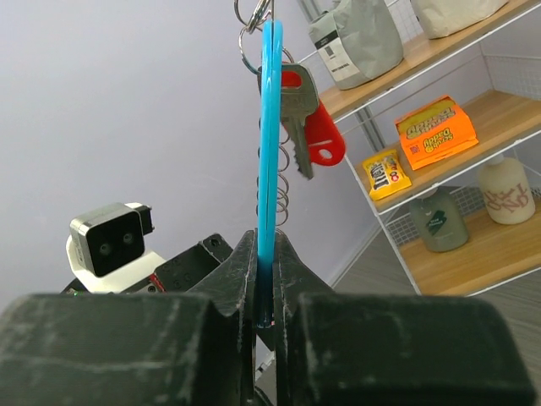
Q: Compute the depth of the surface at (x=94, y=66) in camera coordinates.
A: roughly 57.3 centimetres
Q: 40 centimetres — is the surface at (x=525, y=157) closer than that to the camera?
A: no
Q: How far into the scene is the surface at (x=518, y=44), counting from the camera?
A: roughly 56.8 centimetres
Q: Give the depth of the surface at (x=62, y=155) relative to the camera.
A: roughly 55.8 centimetres
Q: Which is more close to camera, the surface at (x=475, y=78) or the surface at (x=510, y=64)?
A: the surface at (x=510, y=64)
